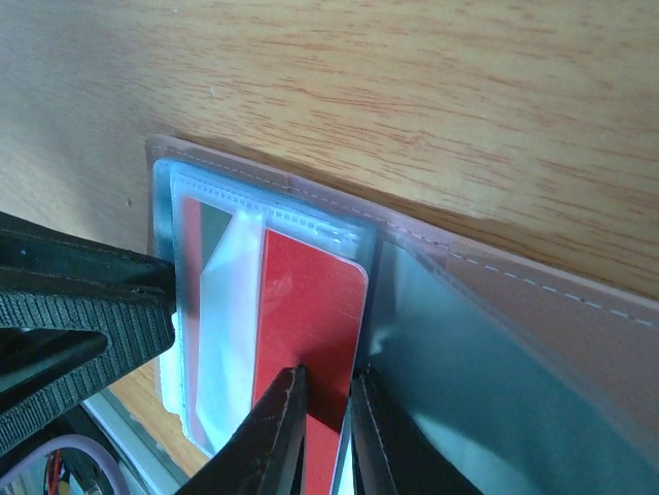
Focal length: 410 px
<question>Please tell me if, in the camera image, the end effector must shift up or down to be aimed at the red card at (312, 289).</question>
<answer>up</answer>
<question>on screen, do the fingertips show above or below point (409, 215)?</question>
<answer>below</answer>
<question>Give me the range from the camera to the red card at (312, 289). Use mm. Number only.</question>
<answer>86</answer>
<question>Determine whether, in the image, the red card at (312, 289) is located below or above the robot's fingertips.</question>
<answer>above</answer>
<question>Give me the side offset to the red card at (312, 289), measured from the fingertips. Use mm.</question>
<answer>left: 4</answer>
